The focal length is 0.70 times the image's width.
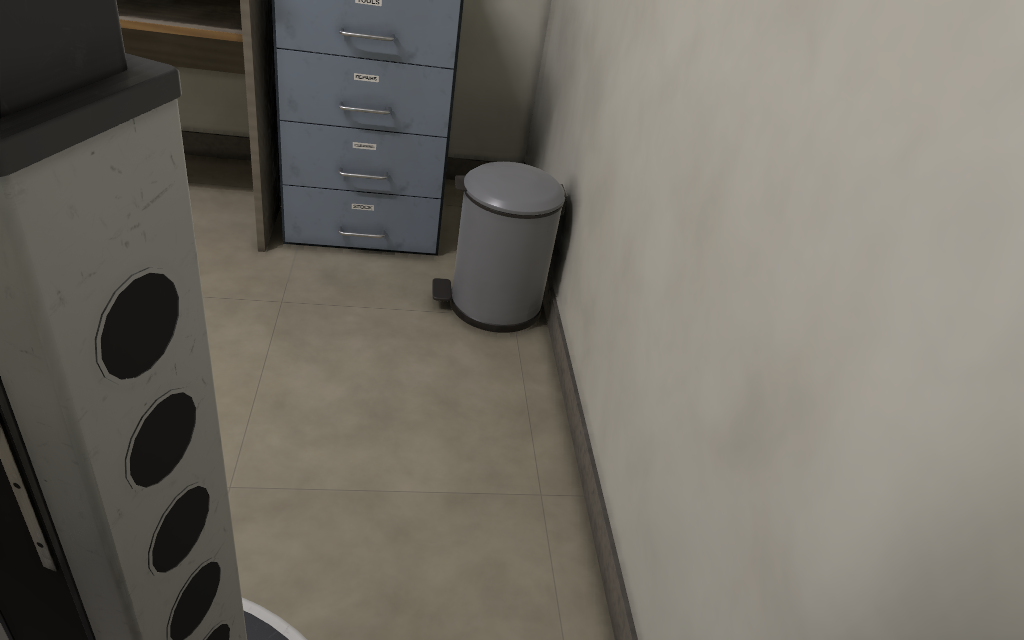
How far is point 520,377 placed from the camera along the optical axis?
5.698ft

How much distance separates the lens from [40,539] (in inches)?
18.68

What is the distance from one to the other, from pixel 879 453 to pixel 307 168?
1.637 m

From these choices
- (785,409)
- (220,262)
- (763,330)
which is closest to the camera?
(785,409)

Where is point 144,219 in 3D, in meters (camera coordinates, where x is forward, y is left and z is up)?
(0.403, 0.206, 0.056)

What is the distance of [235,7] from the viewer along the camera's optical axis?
6.041 ft

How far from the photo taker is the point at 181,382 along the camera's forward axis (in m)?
0.485

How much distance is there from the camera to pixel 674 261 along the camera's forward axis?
43.09 inches

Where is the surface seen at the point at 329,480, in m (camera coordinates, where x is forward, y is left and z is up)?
(1.406, 0.356, -0.313)

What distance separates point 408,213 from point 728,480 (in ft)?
4.460

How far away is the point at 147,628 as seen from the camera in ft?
1.756

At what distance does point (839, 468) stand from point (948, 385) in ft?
0.505

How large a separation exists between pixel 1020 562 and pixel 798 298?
335 millimetres

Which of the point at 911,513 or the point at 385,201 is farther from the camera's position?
the point at 385,201

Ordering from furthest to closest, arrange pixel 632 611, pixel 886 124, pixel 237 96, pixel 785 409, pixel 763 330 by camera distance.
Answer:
pixel 237 96
pixel 632 611
pixel 763 330
pixel 785 409
pixel 886 124

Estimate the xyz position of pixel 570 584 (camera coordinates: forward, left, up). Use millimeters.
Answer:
(1299, -106, -477)

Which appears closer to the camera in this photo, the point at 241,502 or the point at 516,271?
the point at 241,502

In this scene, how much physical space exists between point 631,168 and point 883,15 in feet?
2.283

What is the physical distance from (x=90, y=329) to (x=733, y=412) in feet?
2.314

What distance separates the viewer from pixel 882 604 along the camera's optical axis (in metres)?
0.597

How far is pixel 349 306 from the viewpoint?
186.2 cm

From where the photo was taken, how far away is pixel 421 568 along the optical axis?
1281mm
